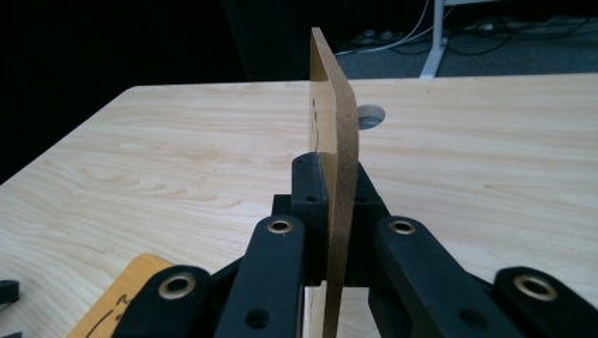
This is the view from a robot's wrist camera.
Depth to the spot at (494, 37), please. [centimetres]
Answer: Its depth is about 154.5 centimetres.
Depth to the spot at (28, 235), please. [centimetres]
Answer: Its depth is about 37.9 centimetres.
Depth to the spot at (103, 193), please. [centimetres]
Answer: Its depth is about 40.0 centimetres.
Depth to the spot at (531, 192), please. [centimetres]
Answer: Its depth is about 23.9 centimetres.
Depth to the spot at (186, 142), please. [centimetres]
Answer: Its depth is about 43.4 centimetres.
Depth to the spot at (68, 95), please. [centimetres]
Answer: Its depth is about 95.0 centimetres.
